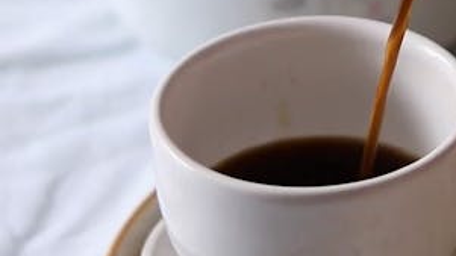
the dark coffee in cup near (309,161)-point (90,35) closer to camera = the dark coffee in cup near (309,161)
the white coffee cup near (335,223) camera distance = 64.9 cm
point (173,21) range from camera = 82.3 cm
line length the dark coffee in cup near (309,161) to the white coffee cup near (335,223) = 7.5 cm
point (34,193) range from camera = 78.0 cm
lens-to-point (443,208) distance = 66.7 cm
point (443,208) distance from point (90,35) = 23.0 cm
